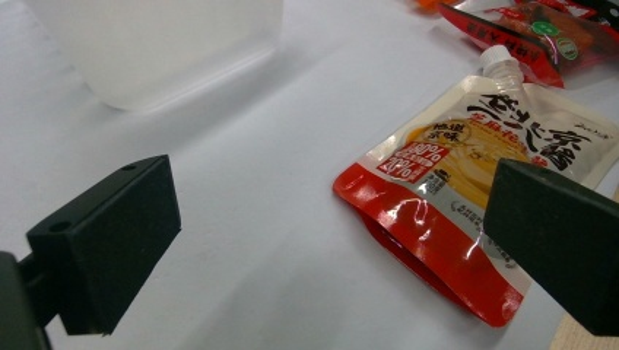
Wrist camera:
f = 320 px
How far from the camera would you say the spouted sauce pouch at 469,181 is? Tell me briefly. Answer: 14.3 centimeters.
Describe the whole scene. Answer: Two dark gripper fingers reach in from the left and right over a white surface. A shiny red and white pouch with a white cap lies on the right, partly hidden by the right finger. A translucent plastic container stands at the upper left, and red packages sit at the upper right.
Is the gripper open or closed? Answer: Open
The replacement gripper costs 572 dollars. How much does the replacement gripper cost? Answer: 572 dollars
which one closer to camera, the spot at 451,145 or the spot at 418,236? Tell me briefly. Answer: It looks like the spot at 418,236 is nearer.
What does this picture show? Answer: A red and white spouted pouch lies on a white surface near two dark gripper fingers, with a translucent container and red packaging farther back.
